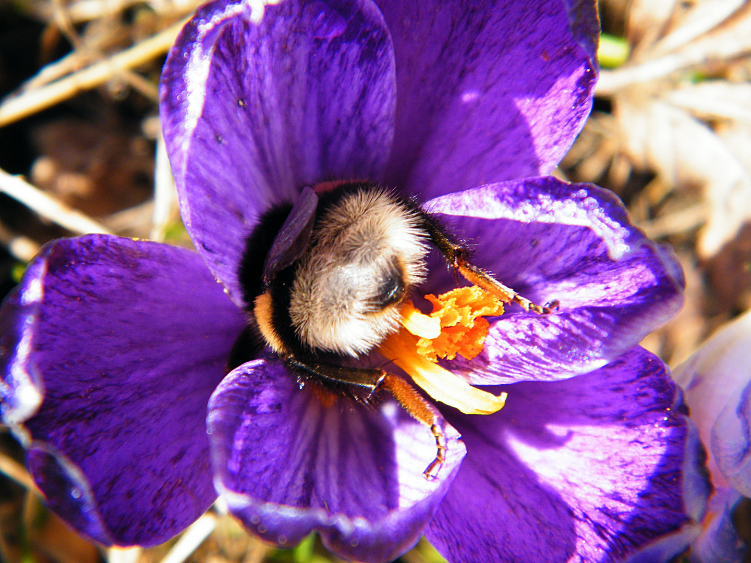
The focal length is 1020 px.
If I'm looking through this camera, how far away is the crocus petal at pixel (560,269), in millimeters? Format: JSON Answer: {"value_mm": 67}
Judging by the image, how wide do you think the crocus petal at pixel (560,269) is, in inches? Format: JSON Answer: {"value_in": 0.6}
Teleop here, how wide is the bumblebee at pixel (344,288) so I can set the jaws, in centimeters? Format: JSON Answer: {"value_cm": 1.3}
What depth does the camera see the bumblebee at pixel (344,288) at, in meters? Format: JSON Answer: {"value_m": 0.061}
